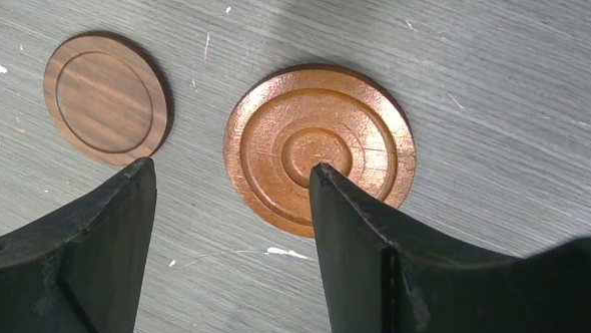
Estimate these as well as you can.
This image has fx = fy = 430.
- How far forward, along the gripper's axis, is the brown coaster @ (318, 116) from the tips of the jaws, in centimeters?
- 7.3cm
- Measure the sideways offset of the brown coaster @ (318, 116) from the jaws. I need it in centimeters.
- 4.7cm right
